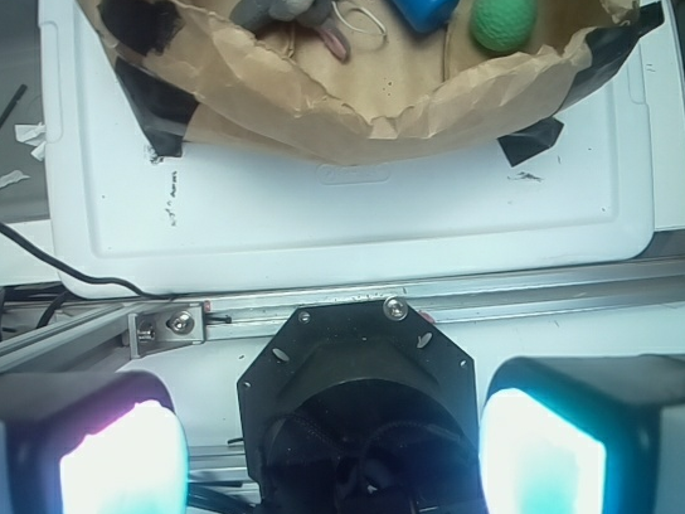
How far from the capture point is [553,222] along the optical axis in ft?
0.966

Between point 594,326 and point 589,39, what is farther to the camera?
point 594,326

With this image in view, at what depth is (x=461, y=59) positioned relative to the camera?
11.11 inches

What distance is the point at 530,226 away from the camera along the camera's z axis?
294mm

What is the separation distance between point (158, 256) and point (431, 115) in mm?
214

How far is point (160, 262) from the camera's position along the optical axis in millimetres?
285

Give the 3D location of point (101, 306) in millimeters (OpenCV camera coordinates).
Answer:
(-175, 36, 288)

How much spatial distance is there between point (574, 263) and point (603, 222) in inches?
1.44

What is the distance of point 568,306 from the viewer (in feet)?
0.962

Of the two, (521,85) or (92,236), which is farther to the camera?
(92,236)

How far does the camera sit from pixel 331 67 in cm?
28.8

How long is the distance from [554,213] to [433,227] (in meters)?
0.086

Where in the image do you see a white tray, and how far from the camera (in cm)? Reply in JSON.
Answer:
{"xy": [363, 216], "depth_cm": 29.0}

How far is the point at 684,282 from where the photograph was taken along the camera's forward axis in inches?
11.63

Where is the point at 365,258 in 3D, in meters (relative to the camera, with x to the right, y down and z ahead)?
(0.016, 0.001, 0.289)

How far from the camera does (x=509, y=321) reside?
0.295m

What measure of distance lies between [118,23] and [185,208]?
0.509 ft
